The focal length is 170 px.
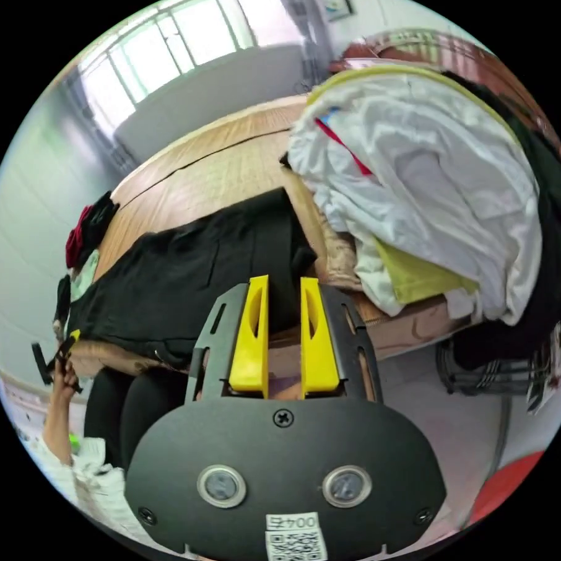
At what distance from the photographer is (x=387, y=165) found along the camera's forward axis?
150 millimetres

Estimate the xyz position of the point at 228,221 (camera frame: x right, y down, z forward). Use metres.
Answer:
(-0.099, -0.112, 0.312)

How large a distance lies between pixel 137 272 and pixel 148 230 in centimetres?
21.5

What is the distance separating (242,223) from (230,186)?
0.249m

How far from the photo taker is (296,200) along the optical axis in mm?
357

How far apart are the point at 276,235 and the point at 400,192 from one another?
0.184 metres

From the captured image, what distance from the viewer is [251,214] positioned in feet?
0.951

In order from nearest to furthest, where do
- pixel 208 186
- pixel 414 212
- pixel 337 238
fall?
pixel 414 212 → pixel 337 238 → pixel 208 186

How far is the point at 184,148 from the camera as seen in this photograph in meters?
0.883

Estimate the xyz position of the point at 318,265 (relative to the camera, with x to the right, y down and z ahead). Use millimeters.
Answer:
(61, -25, 272)

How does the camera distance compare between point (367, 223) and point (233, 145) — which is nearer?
point (367, 223)

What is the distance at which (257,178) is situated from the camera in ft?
1.427

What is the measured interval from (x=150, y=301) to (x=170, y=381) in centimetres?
17.6

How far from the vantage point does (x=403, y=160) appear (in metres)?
0.141

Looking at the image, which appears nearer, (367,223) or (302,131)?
(367,223)

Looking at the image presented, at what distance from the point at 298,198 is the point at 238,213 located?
141 mm

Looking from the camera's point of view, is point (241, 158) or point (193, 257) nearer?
point (193, 257)

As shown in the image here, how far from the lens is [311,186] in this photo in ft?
1.018

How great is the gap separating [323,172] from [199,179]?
0.503 metres

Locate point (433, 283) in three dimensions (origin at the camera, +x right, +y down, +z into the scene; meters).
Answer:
(0.206, 0.002, 0.179)

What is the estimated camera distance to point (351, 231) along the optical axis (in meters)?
0.245

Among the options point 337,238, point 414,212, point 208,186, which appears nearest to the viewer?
point 414,212

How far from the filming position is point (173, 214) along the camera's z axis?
1.569ft
